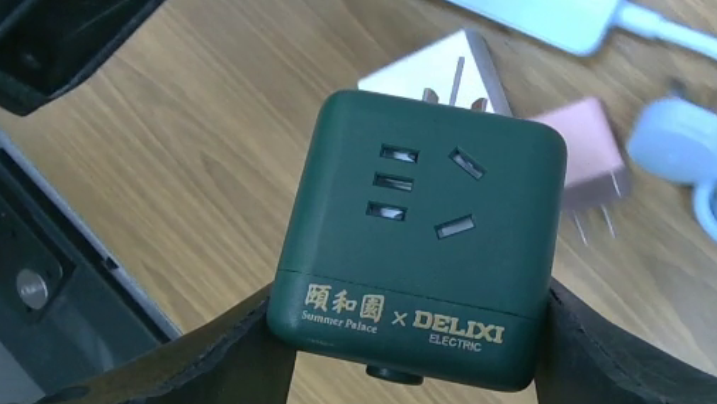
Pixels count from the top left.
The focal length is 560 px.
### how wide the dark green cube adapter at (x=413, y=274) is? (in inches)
Maybe 2.1 in.

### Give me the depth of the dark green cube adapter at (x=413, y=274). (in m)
It's about 0.111 m away.

